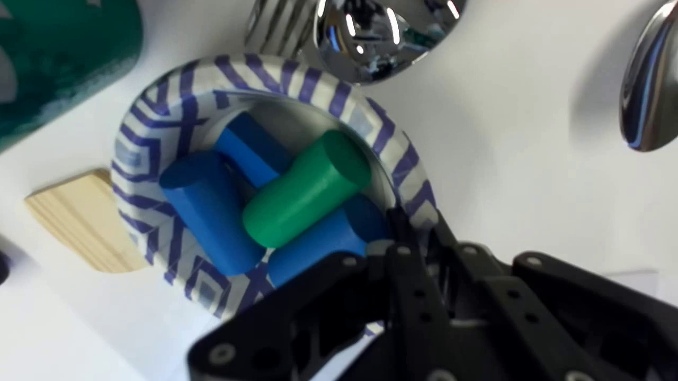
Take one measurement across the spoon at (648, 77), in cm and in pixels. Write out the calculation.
Actual span ≈ 4.8 cm
Edge pixels: (648, 23), (648, 151)
Span in pixels = 151 − 23 = 128 px
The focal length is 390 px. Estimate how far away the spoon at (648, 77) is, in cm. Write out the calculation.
Depth = focal length × actual span / span in pixels = 390 × 4.8 / 128 = 14.6 cm
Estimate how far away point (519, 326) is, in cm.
8.6
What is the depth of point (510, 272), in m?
0.121
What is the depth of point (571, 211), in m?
0.205
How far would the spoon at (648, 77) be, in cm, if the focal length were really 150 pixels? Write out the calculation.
Depth = focal length × actual span / span in pixels = 150 × 4.8 / 128 = 5.6 cm
